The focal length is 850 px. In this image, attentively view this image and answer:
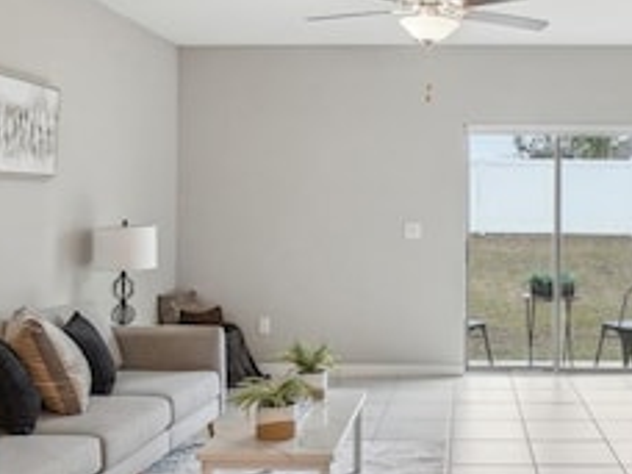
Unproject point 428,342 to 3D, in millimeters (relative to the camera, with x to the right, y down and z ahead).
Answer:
(964, 886, 7026)

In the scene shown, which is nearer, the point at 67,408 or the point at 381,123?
the point at 67,408

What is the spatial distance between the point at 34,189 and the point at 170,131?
2238 mm

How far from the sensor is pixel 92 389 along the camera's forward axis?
465 cm

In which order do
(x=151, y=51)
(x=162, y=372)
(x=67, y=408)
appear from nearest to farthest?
(x=67, y=408) → (x=162, y=372) → (x=151, y=51)

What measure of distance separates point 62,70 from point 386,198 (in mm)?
2753

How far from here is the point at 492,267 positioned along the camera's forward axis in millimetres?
6978

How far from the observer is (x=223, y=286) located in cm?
728

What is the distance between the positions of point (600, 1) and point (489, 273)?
2.58m

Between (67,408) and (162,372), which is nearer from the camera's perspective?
(67,408)

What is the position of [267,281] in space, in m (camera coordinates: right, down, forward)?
(-0.36, 0.38, 7.22)

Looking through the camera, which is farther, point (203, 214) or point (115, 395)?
point (203, 214)

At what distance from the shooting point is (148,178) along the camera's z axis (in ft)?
22.0

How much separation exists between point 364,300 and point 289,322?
0.65 metres

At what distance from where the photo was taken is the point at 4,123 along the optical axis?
465cm

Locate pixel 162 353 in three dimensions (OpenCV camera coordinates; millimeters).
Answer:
(-876, 700, 5284)

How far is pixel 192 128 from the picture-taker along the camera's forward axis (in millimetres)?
7326

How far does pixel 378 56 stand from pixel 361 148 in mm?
765

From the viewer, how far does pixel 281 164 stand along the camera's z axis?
7203 mm

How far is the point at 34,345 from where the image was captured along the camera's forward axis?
417cm

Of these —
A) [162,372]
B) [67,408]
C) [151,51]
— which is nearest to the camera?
[67,408]

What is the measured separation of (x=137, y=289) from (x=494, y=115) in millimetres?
3097

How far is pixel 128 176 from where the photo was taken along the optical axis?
634 centimetres
